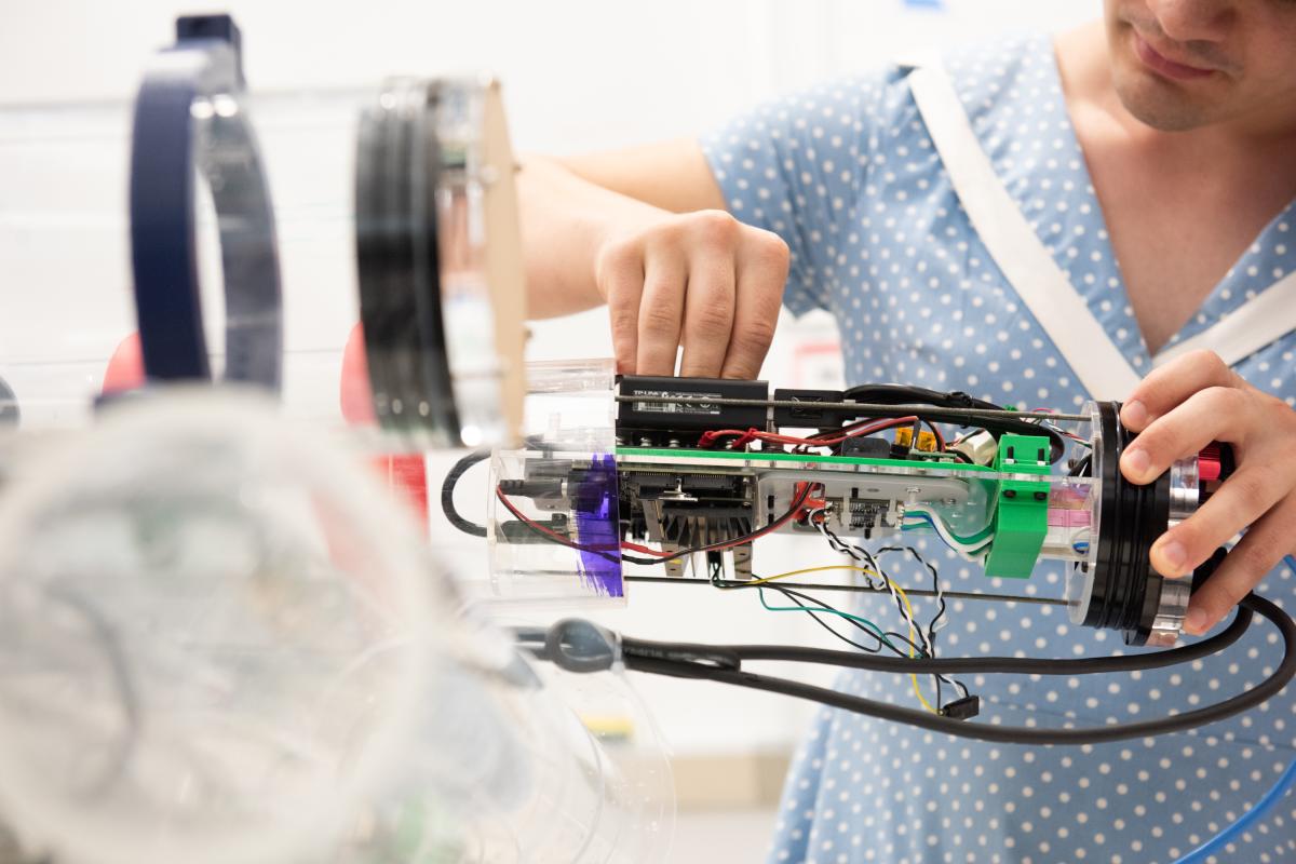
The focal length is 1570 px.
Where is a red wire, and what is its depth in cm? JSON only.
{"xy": [817, 441], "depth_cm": 68.5}
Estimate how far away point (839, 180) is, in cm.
96.3
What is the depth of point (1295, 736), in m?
0.823
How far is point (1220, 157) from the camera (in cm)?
89.4
